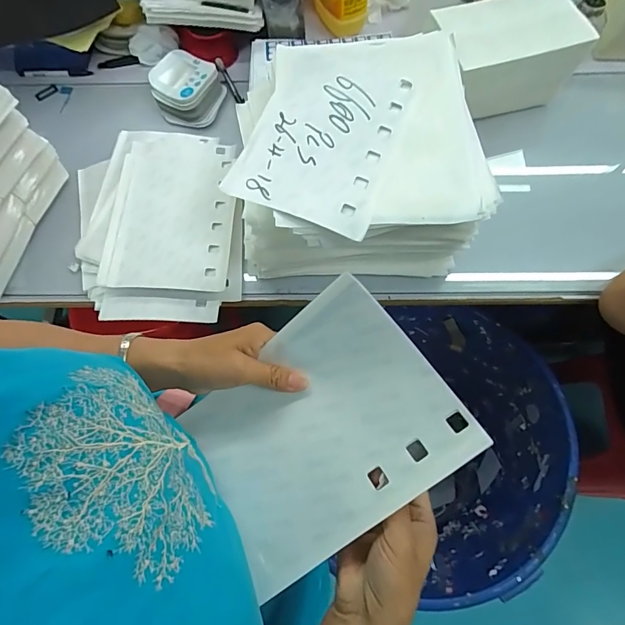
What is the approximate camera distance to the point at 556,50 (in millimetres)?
589

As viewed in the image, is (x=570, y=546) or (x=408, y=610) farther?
(x=570, y=546)

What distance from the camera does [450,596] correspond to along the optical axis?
628mm

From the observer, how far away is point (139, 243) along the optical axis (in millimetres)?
583

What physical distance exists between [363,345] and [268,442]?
0.387 feet

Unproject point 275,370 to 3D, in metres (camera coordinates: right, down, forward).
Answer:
(-0.031, 0.049, 0.346)

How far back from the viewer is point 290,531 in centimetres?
32.9

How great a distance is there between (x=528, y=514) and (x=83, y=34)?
1076mm

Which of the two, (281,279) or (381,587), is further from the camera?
(281,279)

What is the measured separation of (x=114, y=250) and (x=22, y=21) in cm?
44.6

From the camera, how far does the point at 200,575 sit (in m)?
0.24

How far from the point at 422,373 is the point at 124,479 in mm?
217

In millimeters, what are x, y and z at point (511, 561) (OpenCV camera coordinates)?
(321, 402, 660)

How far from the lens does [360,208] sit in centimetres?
43.7

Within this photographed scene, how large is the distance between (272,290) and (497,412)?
0.66 m

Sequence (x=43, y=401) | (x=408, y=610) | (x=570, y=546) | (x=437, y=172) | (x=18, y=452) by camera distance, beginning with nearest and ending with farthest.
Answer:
(x=18, y=452), (x=43, y=401), (x=408, y=610), (x=437, y=172), (x=570, y=546)

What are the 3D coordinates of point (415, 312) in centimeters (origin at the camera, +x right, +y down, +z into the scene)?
(21.3, -0.1, 84.4)

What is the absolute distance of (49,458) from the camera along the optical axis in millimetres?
219

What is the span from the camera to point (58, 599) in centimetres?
18.3

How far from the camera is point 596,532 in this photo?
170.5cm

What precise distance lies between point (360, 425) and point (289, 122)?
1.133ft

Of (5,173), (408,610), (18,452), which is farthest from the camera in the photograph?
(5,173)

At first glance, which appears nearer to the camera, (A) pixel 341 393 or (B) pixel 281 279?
(A) pixel 341 393
